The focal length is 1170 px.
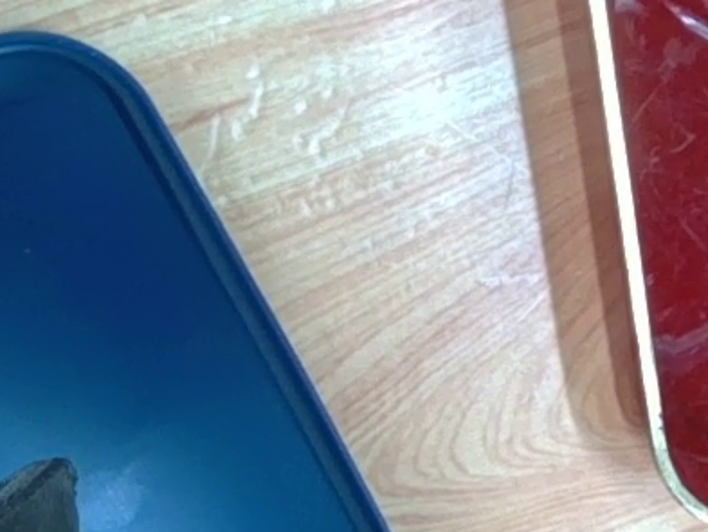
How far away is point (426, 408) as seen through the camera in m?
0.242

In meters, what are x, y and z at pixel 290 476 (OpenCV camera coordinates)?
(-0.013, 0.043, 0.237)

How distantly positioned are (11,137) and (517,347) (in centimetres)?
10.8

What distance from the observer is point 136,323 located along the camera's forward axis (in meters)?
0.222

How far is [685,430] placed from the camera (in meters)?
0.256

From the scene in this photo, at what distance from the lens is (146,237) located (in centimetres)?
21.9

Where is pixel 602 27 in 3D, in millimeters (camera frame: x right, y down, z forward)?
(48, -46, 229)

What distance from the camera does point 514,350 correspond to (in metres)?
0.244

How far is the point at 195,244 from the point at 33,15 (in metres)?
0.049

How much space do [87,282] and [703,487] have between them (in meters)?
0.141

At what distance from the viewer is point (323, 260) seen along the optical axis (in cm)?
22.9

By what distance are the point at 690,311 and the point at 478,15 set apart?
7.9cm

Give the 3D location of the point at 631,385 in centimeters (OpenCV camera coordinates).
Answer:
(6.1, 2.6, 25.3)

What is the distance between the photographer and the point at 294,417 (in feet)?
0.765

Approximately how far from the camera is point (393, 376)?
0.239 meters

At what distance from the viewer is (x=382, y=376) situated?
0.238 meters
